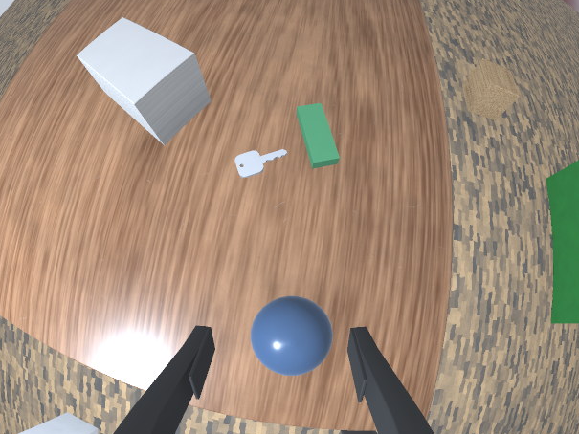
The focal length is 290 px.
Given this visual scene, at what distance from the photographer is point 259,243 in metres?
0.27

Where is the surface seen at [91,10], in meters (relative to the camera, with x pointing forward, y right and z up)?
(0.388, -0.416, 0.440)

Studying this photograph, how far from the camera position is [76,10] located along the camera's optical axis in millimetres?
395

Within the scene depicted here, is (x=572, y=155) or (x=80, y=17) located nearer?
(x=80, y=17)

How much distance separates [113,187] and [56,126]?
0.567 feet

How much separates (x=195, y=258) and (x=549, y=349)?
1724 mm

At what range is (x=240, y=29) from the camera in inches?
13.82

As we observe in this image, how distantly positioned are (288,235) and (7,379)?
185.0 centimetres

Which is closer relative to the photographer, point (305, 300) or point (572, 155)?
point (305, 300)

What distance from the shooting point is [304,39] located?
34.6 cm

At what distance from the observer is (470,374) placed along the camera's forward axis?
92.9cm

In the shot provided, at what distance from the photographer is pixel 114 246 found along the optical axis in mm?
267

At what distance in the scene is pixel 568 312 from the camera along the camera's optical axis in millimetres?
865

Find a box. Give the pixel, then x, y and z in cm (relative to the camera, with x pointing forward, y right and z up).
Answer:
(147, 76), at (22.7, -13.4, 13.4)

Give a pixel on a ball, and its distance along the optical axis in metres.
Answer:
(291,336), 0.189 metres

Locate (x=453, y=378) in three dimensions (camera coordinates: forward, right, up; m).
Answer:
(0.928, 0.686, -0.670)

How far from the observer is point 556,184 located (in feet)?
3.56

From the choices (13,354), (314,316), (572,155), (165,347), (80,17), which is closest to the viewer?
(314,316)

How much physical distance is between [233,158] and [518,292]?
1416 mm

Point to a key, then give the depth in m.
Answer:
(255,162), 0.290 m

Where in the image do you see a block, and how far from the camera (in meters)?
(317, 136), 0.287 meters
